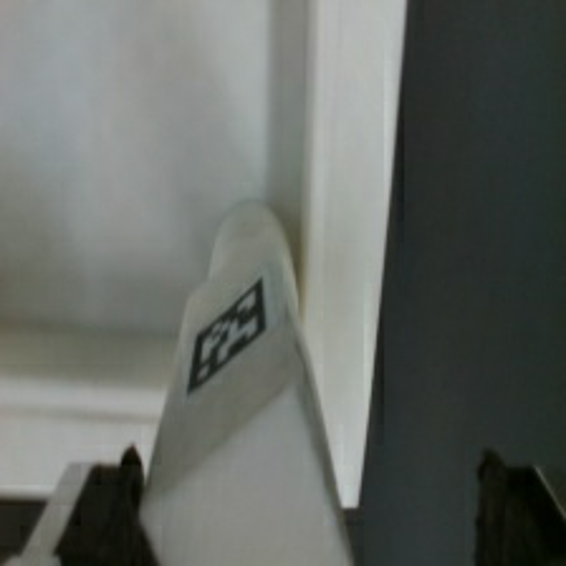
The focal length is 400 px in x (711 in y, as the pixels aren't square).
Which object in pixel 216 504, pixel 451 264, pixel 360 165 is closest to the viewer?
pixel 216 504

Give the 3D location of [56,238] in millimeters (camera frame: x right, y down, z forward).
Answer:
(-89, -9, 155)

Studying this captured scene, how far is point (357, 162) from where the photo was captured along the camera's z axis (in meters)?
0.132

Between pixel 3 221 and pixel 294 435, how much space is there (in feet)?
0.449

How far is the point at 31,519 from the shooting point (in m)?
0.184

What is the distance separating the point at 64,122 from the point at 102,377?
0.178ft

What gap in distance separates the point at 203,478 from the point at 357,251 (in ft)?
0.262

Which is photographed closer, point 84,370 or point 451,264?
point 84,370

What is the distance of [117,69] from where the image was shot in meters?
0.145

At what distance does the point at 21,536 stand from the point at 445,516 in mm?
204

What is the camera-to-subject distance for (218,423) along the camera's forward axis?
70 mm

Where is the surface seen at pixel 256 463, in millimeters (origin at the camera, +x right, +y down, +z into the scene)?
(-6, 20, 75)

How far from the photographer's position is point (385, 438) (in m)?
0.190

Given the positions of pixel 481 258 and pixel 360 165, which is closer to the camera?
pixel 360 165

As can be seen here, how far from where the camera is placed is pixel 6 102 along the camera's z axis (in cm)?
14.4

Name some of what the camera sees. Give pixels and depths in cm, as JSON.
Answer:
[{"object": "leg", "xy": [241, 418], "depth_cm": 7.4}]

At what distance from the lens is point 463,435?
193mm

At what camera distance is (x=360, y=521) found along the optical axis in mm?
199
